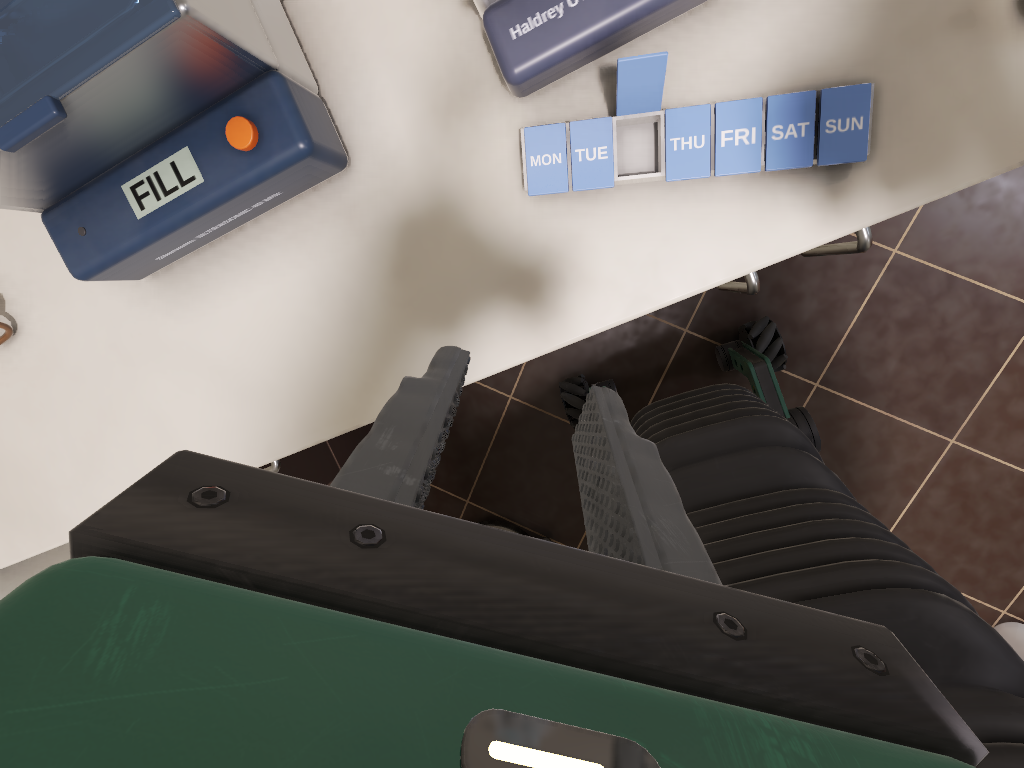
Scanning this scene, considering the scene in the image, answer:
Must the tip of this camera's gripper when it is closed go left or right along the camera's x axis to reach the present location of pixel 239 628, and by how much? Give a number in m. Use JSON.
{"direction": "left", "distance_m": 0.030}

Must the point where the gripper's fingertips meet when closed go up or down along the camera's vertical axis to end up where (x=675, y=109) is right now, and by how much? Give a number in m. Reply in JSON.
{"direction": "up", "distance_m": 0.164}

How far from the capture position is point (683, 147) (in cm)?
29.7

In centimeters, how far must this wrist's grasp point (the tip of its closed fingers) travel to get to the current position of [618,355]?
104.8

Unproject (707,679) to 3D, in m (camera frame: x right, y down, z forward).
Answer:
(0.023, 0.035, 0.060)

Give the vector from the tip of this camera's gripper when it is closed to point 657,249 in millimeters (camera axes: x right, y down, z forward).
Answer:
(91, -92, 145)

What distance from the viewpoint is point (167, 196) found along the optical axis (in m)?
0.315

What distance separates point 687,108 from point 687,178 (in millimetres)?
38

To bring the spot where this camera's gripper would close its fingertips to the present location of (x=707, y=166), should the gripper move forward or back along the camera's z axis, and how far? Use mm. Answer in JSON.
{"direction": "forward", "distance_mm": 112}

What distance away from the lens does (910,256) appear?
3.473 feet

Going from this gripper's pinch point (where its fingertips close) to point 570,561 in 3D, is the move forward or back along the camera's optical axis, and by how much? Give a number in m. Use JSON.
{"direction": "back", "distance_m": 0.113}

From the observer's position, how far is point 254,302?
1.269 ft

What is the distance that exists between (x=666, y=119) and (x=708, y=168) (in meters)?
0.037

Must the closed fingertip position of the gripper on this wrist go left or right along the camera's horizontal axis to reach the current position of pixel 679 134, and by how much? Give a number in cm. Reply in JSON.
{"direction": "right", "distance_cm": 9.4}

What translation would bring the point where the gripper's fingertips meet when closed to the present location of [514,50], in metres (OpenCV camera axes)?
(-0.003, -0.191, 0.098)

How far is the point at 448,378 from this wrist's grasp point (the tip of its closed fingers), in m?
0.042

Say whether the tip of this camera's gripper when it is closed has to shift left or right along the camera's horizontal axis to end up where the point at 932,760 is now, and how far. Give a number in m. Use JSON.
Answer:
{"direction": "right", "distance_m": 0.044}

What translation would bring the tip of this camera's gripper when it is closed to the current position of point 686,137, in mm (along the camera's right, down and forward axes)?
(98, -148, 110)

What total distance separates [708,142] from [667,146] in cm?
2.3

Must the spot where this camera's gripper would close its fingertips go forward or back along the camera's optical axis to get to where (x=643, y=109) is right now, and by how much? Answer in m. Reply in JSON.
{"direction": "forward", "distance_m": 0.109}
